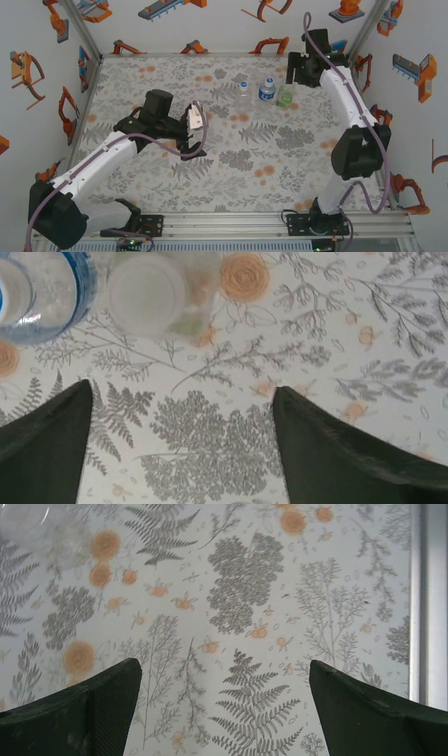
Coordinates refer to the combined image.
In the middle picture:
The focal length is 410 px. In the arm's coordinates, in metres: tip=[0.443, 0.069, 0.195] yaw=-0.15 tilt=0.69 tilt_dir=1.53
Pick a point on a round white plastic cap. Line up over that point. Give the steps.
Round white plastic cap: at (147, 294)
Spot straight below the gripper: (206, 321)
Offset right in the picture ≈ -0.017 m
Offset up in the picture ≈ 0.033 m
Picture right, in the arm's axes = (cos(yaw), sin(yaw)) = (cos(-0.15), sin(-0.15)) = (0.989, -0.149)
Picture up, in the arm's axes = (-sin(yaw), cos(yaw)) = (0.149, 0.989)
Move = offset right × picture right + offset up × picture up = -0.017 × (0.989, -0.149) + 0.033 × (0.149, 0.989) = (-0.012, 0.035) m
Target = tip + move = (0.443, 0.069) + (-0.012, 0.035) = (0.431, 0.104) m
Distance to move = √((-0.012)² + 0.035²) = 0.037 m
Lined up already (within 0.02 m)? 0.037 ≥ 0.02, so no
